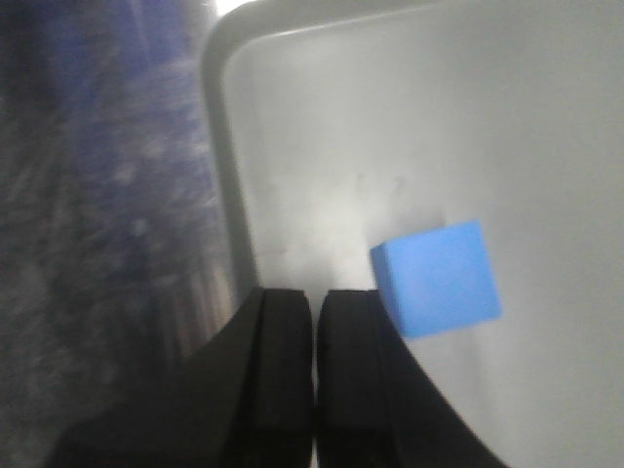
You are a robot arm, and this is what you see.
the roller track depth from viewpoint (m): not in the image
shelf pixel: not found
camera depth of the blue block (m): 0.166
distance pixel (599, 150) to pixel (376, 378) (m): 0.194
lens-to-pixel (345, 125) distance (m): 0.214
